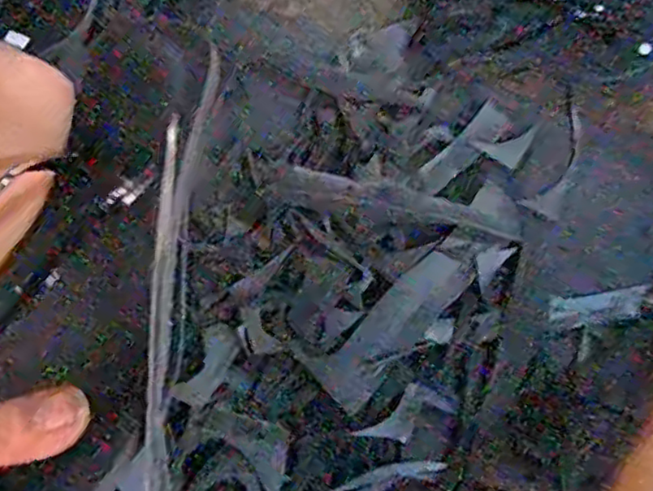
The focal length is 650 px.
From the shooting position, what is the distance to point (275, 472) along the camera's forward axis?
0.58 meters

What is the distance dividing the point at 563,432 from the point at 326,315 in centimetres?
23.8

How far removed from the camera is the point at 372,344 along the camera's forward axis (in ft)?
2.06

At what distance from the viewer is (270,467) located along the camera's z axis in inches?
23.06

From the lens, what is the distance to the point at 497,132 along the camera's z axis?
2.226 ft

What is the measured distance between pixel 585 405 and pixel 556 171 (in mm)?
237

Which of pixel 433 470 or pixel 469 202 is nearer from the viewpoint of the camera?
pixel 433 470

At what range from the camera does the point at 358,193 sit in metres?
0.66

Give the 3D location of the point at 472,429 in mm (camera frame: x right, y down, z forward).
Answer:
(135, 170, 598)

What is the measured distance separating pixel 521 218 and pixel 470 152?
3.41 inches

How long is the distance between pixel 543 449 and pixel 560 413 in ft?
0.12

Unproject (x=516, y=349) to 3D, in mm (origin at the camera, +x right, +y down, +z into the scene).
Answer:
(182, 100, 620)

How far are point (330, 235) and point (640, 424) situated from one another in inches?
12.74

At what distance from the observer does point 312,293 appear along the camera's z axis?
2.068 ft

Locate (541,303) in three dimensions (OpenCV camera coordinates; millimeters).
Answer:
(212, 57, 637)

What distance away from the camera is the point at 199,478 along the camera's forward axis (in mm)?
568

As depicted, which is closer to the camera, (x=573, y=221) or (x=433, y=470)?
(x=433, y=470)

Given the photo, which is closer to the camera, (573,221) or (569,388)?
(569,388)

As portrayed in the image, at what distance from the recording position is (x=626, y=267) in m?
0.63

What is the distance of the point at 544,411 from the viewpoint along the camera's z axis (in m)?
0.59

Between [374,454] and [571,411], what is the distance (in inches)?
7.14
